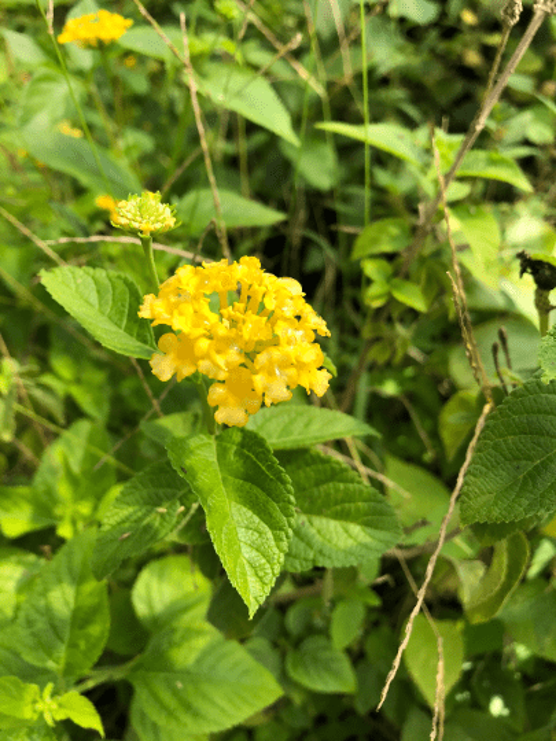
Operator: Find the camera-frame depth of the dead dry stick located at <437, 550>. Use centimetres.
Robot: The camera is 15.4 centimetres from the dead dry stick located at <437, 550>.
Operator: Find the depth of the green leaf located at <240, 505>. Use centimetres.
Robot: The camera is 14.5 centimetres from the green leaf located at <240, 505>.
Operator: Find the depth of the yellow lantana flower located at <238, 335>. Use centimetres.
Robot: The camera is 14.4 centimetres from the yellow lantana flower located at <238, 335>.
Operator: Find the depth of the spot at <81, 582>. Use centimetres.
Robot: The camera is 18.1 centimetres from the spot at <81, 582>.
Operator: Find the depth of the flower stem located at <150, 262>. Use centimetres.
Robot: The camera is 15.1 centimetres from the flower stem located at <150, 262>.
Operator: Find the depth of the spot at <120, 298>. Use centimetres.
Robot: The camera is 16.4 centimetres from the spot at <120, 298>.
